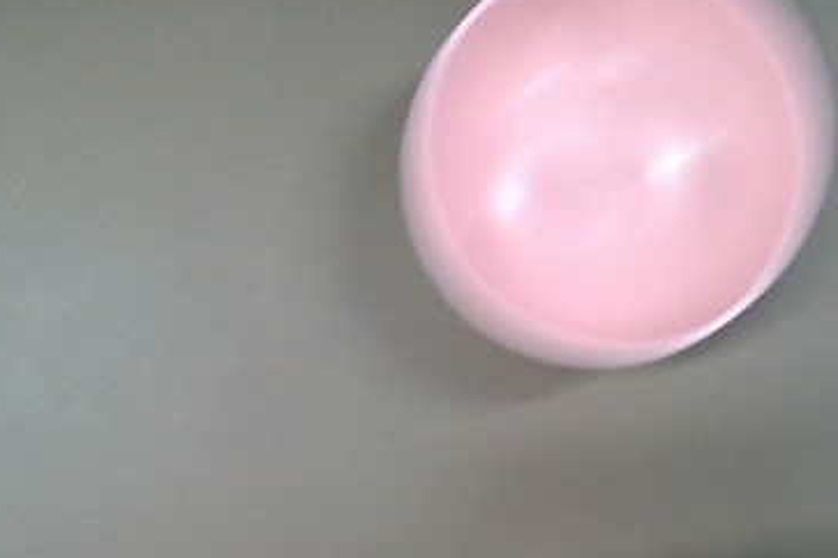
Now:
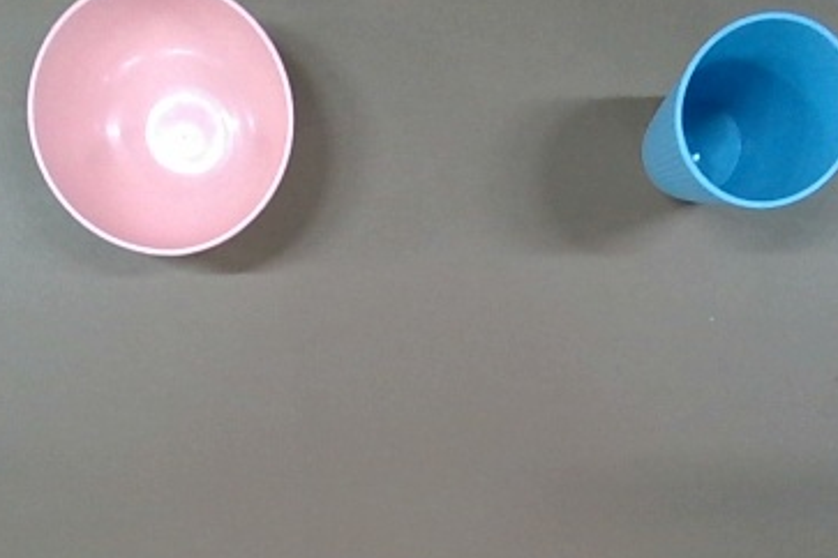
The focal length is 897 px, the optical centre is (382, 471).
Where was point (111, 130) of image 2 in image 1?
[497, 202]
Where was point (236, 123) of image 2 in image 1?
[678, 154]
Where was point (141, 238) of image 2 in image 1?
[589, 340]
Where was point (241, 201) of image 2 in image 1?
[717, 254]
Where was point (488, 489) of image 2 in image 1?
out of view
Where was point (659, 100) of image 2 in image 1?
out of view
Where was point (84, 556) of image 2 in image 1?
out of view
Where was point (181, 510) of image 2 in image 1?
out of view
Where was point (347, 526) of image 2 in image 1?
out of view
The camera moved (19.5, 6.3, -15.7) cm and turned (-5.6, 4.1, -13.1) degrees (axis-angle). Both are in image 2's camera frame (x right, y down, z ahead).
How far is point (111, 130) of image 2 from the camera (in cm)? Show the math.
In image 1: (497, 202)
Lens distortion: small
With the camera's turn undone = (497, 202) rotated by (5.6, -4.1, 13.1) degrees = (505, 134)
Parallax in x = 505 − 111 = 394 px
Pixels from centre = 505 − 382 = 123 px
Depth = (focal length × move right − pixels from centre × move ahead) ÷ parallax = (897 × 19.5 − 123 × (-15.7)) ÷ 394 = (17491.5 − (-1931.1)) ÷ 394 = 19422.6 ÷ 394 = 49.3 cm
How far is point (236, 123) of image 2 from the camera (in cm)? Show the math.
In image 1: (678, 154)
Lens distortion: small
With the camera's turn undone = (678, 154) rotated by (5.6, -4.1, 13.1) degrees = (692, 132)
Parallax in x = 692 − 236 = 456 px
Pixels from centre = 692 − 382 = 310 px
Depth = (focal length × move right − pixels from centre × move ahead) ÷ parallax = (897 × 19.5 − 310 × (-15.7)) ÷ 456 = (17491.5 − (-4867)) ÷ 456 = 22358.5 ÷ 456 = 49.0 cm
